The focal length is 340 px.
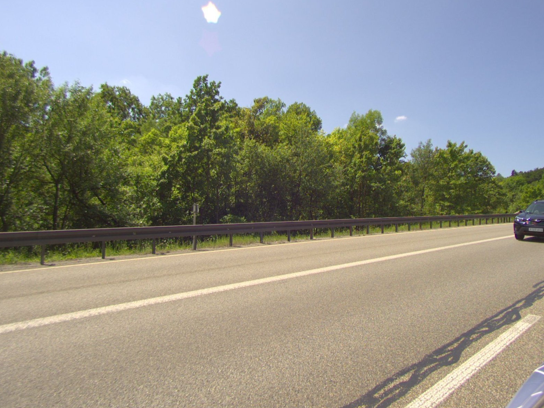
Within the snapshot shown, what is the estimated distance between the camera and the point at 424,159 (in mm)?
37771

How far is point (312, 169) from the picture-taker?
927 inches

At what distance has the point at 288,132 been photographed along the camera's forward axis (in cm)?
2783

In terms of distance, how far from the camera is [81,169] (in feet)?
46.6

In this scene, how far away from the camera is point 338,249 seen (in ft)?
34.3

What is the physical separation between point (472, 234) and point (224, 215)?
1544 cm

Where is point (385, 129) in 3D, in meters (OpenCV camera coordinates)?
(10.83, -6.86, 32.92)

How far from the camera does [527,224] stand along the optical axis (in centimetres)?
1406

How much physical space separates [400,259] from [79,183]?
12455mm

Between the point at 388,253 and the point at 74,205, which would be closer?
the point at 388,253

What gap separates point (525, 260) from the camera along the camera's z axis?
8984mm

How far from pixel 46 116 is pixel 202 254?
9046mm

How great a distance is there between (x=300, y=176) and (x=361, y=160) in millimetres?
7444

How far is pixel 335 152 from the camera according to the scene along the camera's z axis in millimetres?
29620

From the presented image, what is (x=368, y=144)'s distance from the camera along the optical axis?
93.6 ft

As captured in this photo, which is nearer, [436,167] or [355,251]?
[355,251]

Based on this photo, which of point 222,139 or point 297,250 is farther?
point 222,139

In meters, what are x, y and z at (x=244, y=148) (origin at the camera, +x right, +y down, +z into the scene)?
(-1.80, -3.54, 22.88)

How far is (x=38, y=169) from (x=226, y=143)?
30.3 ft

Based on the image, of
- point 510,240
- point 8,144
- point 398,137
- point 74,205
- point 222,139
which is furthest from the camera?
point 398,137

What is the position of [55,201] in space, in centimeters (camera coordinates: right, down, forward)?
(-875, -12, 1386)

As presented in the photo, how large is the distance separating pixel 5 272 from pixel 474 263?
34.0ft

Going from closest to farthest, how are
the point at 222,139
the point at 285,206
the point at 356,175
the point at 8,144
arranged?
1. the point at 8,144
2. the point at 222,139
3. the point at 285,206
4. the point at 356,175
